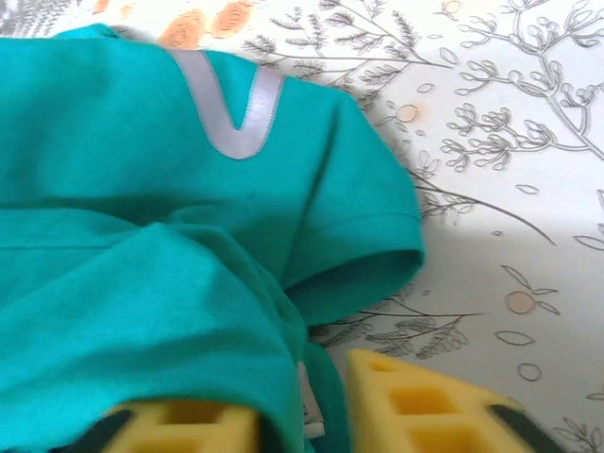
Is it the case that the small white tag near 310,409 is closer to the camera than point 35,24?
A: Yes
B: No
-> A
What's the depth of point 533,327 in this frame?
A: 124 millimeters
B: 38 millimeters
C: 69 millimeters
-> A
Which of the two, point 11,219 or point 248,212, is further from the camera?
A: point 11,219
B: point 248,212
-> B
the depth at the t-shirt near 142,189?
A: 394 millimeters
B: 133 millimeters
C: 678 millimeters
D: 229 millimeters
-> B
